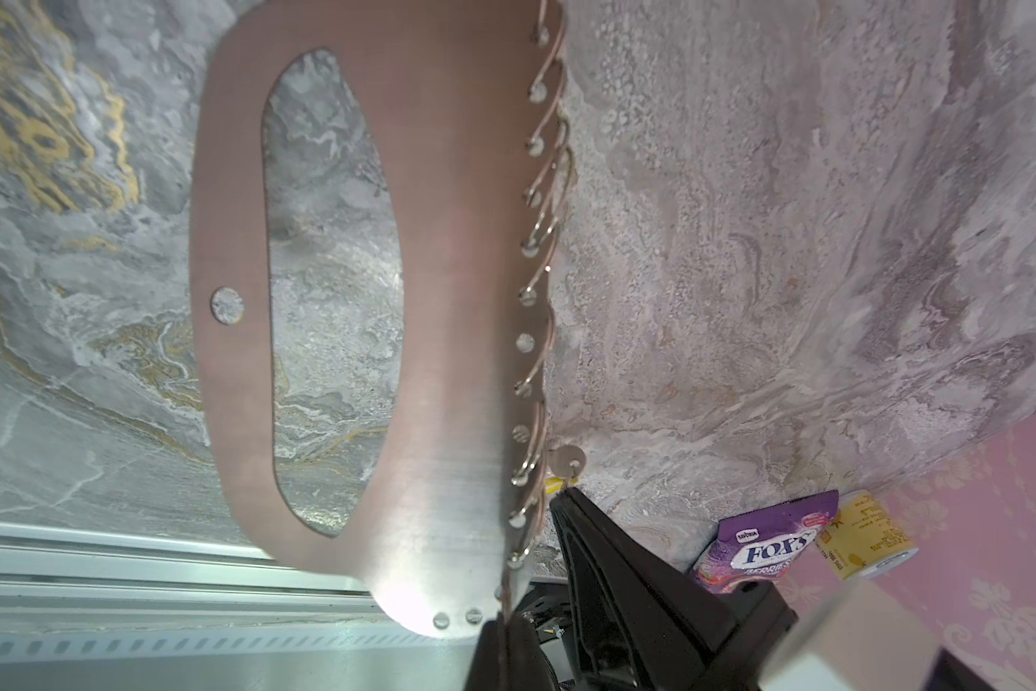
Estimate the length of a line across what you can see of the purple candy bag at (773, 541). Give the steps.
True size ≈ 12.7 cm
Edge pixels: (695, 563), (821, 529)
Size in the image = sqrt((821 - 695)^2 + (563 - 529)^2) = 131 px
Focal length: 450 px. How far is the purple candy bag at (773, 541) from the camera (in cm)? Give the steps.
Distance = focal length * true size / size in the image = 450 * 12.7 / 131 = 43.6 cm
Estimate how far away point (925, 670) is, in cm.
10.1
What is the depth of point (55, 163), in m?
0.104
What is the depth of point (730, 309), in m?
0.207
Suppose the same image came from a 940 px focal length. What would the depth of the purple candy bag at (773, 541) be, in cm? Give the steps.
Distance = focal length * true size / size in the image = 940 * 12.7 / 131 = 91.1 cm
